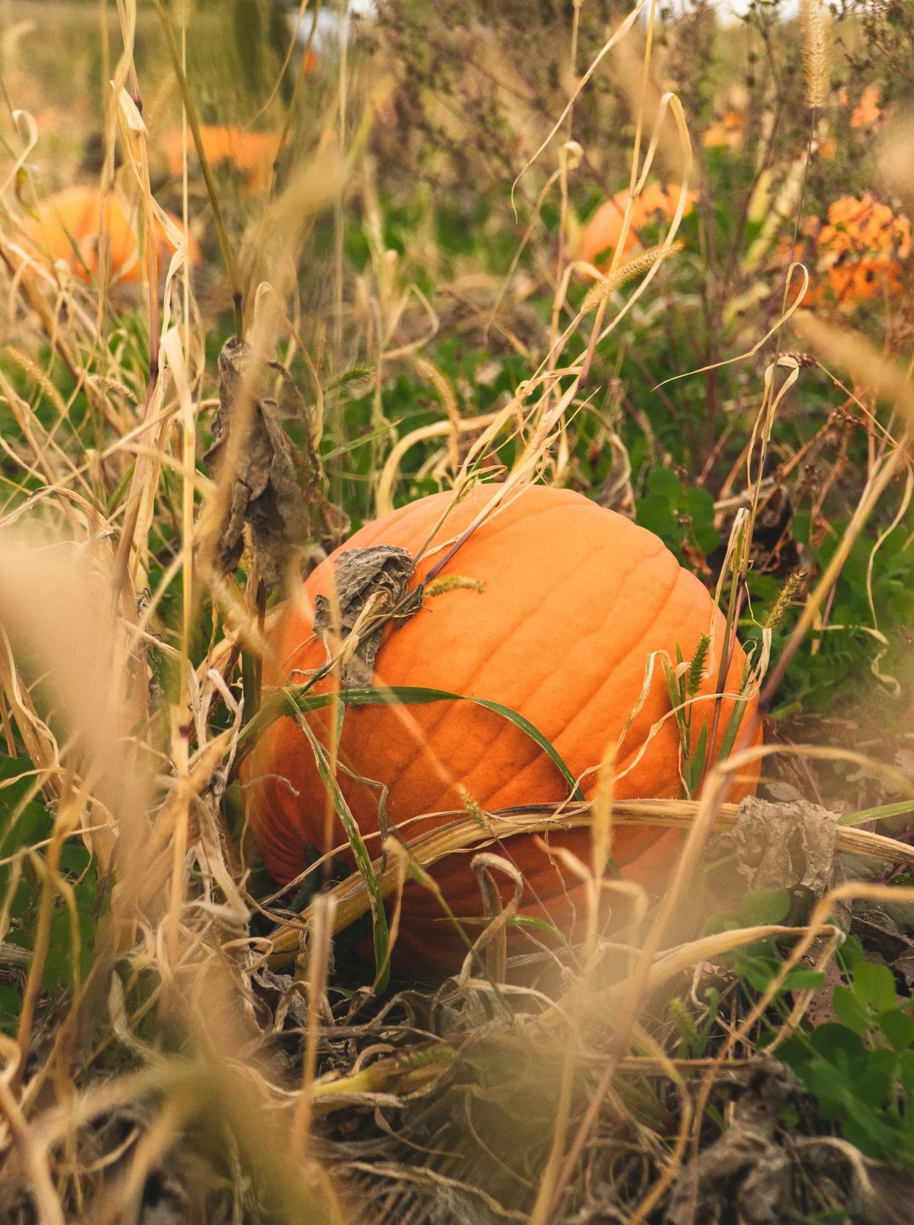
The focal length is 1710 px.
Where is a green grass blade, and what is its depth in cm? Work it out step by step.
Pixel: (396, 697)
Edges: (269, 697), (560, 756)
Size in pixels = √((560 − 269)² + (756 − 697)²) = 297 px
Actual size ≈ 18.4 cm
Distance = focal length × actual size ÷ size in pixels = 1710 × 18.4 ÷ 297 = 105.9 cm
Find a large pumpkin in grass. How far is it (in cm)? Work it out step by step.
Pixel: (517, 662)
Edges: (278, 879), (671, 555)
Size in pixels = √((671 − 278)² + (879 − 555)²) = 509 px
Actual size ≈ 32.9 cm
Distance = focal length × actual size ÷ size in pixels = 1710 × 32.9 ÷ 509 = 110.5 cm
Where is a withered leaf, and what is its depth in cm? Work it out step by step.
Pixel: (258, 473)
Edges: (233, 338), (275, 585)
Size in pixels = √((275 − 233)² + (585 − 338)²) = 251 px
Actual size ≈ 14.4 cm
Distance = focal length × actual size ÷ size in pixels = 1710 × 14.4 ÷ 251 = 98.1 cm
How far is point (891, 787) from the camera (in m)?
1.242
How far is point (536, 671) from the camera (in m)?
1.094
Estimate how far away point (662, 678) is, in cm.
111.2
